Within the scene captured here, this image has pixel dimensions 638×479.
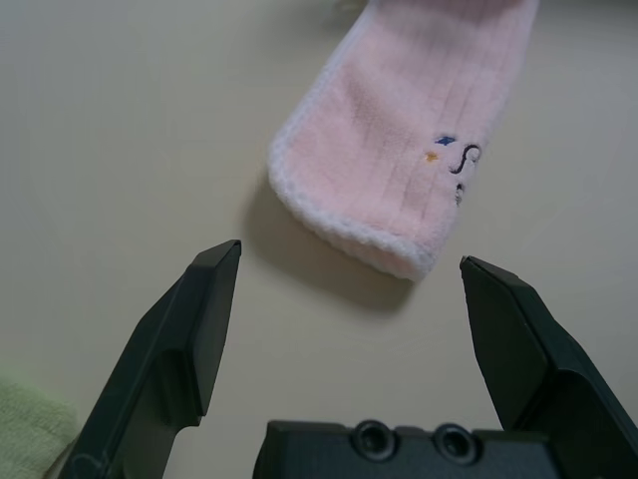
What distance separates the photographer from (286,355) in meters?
0.183

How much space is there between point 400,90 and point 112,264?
0.191 metres

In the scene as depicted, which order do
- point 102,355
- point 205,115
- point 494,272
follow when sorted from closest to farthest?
1. point 494,272
2. point 102,355
3. point 205,115

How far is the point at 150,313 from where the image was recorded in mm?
86

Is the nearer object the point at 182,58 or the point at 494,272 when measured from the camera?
the point at 494,272

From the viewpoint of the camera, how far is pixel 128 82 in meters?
0.255

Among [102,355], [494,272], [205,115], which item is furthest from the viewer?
[205,115]

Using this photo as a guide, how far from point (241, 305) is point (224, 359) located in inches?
1.04

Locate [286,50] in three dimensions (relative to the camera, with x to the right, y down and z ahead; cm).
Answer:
(-2.2, -13.2, 27.1)

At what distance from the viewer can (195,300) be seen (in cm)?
8.9

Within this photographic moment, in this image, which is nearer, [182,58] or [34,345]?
[34,345]

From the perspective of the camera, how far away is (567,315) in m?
0.188

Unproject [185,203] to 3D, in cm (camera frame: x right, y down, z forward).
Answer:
(-7.3, -2.1, 21.7)

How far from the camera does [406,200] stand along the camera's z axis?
7.71 inches

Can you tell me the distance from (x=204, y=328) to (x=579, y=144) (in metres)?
0.246

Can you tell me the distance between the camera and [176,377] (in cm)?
8.1

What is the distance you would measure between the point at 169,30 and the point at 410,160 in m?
0.197

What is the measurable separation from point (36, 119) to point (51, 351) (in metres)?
0.148

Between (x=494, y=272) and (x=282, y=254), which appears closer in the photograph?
(x=494, y=272)

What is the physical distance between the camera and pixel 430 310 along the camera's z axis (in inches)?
7.56

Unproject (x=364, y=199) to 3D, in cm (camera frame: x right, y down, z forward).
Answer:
(2.3, -2.2, 20.0)

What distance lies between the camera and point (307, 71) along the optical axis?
0.262 meters

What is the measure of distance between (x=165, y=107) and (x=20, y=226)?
0.106 meters
